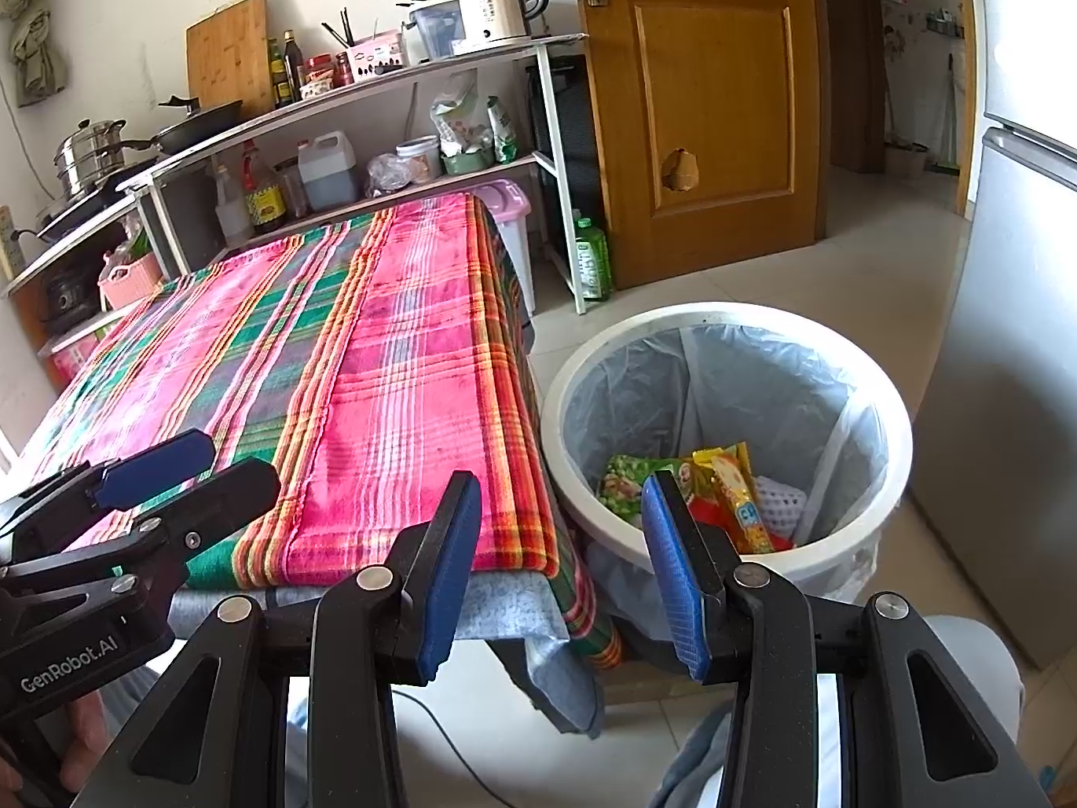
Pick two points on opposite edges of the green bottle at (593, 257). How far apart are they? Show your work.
True size ≈ 21.4 cm
Edges: (591, 221), (596, 299)
Size in the image = √((596 - 591)² + (299 - 221)²) = 78 px
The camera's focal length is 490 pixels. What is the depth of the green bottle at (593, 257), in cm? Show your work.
Depth = focal length · true size / size in the image = 490 · 21.4 / 78 = 134.4 cm
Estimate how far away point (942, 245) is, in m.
1.452
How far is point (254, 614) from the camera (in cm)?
6.3
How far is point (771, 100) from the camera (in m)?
1.165
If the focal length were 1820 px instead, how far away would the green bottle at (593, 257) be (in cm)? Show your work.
Depth = focal length · true size / size in the image = 1820 · 21.4 / 78 = 499.3 cm
